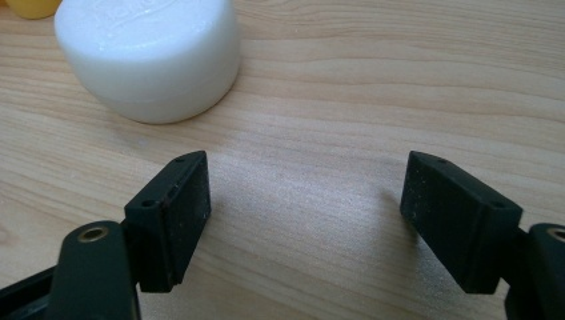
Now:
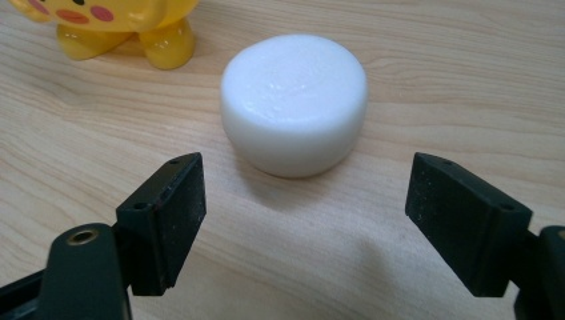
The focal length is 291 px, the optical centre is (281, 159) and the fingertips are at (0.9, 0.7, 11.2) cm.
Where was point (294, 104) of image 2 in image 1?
[133, 30]
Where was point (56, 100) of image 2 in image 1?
out of view
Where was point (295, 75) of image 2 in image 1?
[139, 0]
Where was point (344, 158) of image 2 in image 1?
[222, 98]
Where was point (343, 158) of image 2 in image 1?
[220, 98]
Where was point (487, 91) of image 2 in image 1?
[388, 22]
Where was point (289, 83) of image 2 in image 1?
[132, 8]
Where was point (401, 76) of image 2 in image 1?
[300, 12]
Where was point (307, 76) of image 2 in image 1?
[153, 1]
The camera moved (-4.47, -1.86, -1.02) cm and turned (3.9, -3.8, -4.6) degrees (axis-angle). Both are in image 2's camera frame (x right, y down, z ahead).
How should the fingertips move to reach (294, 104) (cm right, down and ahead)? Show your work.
Match in image 1: (133, 30)
Lens distortion: small
With the camera's turn undone = (133, 30) rotated by (-3.9, 3.8, 4.6) degrees = (170, 46)
Shift in x = 170 - 294 = -124 px
Pixels from centre = 170 - 281 = -111 px
Depth = (focal length * move right - pixels from centre * move ahead) / shift = (291 * (-4.47) - (-111) * (-1.02)) / (-124) = (-1300.77 - 113.22) / (-124) = -1413.99 / (-124) = 11.4 cm
Right of the camera = (x - centre x) * depth / focal length = (294 - 281) * 11.4 / 291 = 0.5 cm
Down from the camera = (y - centre y) * depth / focal length = (104 - 159) * 11.4 / 291 = -2.2 cm
From the fingertips = (right, down, depth) - fingertips = (0.5, -2.2, 11.4) - (0.9, 0.7, 11.2) = (-0.4, -2.9, 0.2) cm
Would the fingertips close on that exact spot? no
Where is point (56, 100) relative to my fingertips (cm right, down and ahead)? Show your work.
Match in image 1: out of view, so can't triangulate
Depth by eye ~ 16.7 cm
Right of the camera ~ -13.1 cm
Down from the camera ~ -3.4 cm
From the fingertips = (right, down, depth) - fingertips = (-13.1, -3.4, 16.7) - (0.9, 0.7, 11.2) = (-14.0, -4.1, 5.5) cm
Would the fingertips close on that exact spot? no
